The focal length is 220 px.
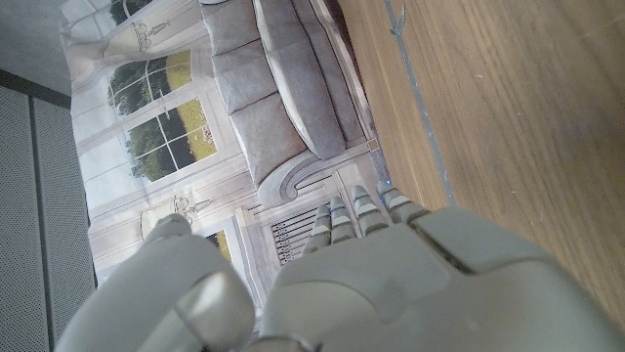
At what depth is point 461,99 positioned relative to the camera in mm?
187

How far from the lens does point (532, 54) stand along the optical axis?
0.386ft

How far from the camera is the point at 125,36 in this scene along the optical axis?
707mm

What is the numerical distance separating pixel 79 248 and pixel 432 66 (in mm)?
1514

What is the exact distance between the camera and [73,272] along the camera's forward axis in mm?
985

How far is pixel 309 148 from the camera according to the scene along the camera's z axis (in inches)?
22.51

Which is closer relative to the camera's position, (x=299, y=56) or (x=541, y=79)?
(x=541, y=79)

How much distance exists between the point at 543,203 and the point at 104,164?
888 millimetres

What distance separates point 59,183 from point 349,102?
1.417 m

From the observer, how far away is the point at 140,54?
0.680 m

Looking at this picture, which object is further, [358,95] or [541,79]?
[358,95]

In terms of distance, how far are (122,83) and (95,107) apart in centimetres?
11.7

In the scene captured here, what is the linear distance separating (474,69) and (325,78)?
1.481ft

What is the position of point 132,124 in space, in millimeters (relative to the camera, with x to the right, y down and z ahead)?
(-504, -152, 623)

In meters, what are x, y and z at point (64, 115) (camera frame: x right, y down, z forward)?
(-1.328, -0.333, 1.188)

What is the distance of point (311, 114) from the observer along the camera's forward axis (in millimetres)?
571

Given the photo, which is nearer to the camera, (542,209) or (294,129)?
(542,209)

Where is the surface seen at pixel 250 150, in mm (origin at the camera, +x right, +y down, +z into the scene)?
(-157, -81, 591)

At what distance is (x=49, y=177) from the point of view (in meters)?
1.030

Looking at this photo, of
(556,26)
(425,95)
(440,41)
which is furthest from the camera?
(425,95)

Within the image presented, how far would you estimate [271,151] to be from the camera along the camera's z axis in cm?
58.5

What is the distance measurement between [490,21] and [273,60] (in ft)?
1.756

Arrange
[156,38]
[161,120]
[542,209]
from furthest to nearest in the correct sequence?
[156,38] → [161,120] → [542,209]
